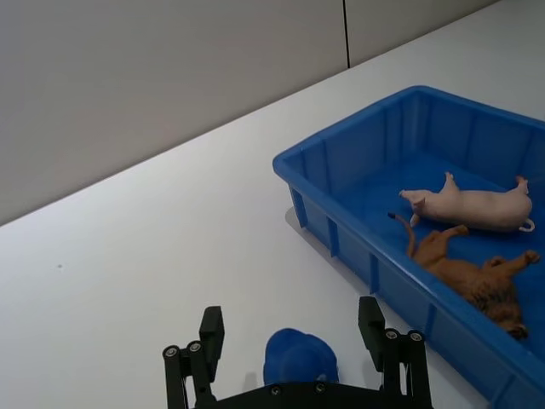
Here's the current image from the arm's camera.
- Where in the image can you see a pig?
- (473,204)
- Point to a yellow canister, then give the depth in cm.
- not visible
